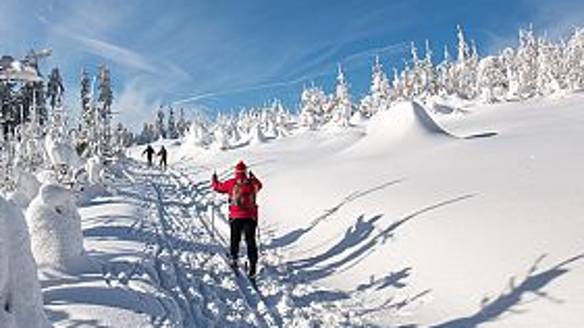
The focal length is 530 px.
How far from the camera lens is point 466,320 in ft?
22.0

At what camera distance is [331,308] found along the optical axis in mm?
7732

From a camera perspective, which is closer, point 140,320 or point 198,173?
point 140,320

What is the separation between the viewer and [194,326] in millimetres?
6452

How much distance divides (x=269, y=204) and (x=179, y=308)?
10.6 meters

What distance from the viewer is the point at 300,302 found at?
8.05 m

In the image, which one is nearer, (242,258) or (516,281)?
(516,281)

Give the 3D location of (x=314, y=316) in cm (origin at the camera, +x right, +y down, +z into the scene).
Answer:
(23, 214, 731)

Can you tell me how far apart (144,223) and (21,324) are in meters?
11.6

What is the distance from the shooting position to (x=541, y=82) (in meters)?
81.1

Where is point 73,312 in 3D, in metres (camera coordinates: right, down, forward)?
(-2.77, 1.88, 6.12)

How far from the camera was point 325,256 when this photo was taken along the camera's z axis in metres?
10.9

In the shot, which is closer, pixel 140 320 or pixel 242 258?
pixel 140 320

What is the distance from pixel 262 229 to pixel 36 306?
10.5 meters

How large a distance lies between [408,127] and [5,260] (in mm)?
20807

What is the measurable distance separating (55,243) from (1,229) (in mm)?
5853

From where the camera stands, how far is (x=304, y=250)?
38.7 feet

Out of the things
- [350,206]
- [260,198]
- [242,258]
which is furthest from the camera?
[260,198]

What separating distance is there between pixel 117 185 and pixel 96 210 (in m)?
10.3

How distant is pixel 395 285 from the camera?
8391mm

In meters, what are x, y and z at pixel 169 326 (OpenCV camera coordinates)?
(-1.54, 2.00, 6.11)

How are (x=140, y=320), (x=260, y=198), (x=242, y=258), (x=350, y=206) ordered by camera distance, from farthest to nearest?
(x=260, y=198), (x=350, y=206), (x=242, y=258), (x=140, y=320)

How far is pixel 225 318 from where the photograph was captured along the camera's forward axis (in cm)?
695
